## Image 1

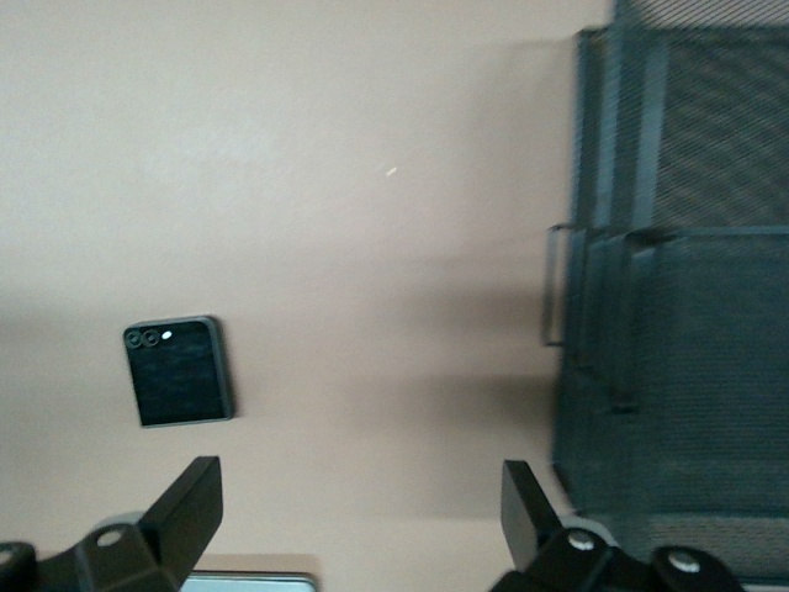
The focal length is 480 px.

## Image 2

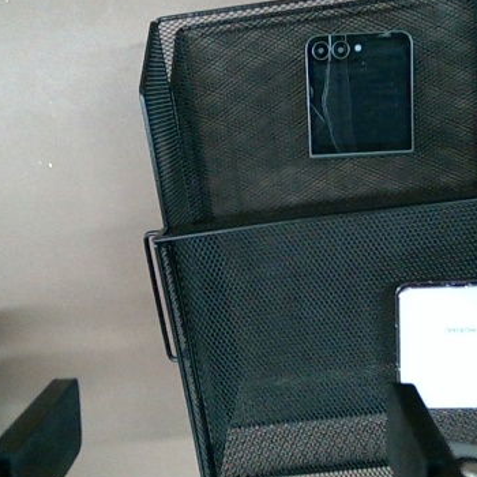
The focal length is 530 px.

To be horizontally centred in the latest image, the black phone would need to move left.
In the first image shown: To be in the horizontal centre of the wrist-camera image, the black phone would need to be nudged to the right.
